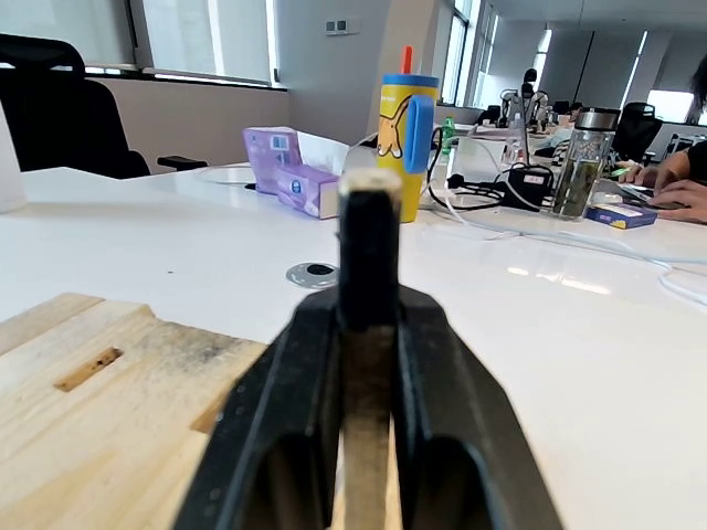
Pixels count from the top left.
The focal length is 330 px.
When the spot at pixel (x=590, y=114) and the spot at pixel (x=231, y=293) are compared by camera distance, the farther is the spot at pixel (x=590, y=114).
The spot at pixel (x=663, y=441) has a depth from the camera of 192mm.
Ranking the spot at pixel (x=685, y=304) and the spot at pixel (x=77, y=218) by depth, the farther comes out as the spot at pixel (x=77, y=218).
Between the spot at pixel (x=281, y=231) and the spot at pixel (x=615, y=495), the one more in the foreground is the spot at pixel (x=615, y=495).
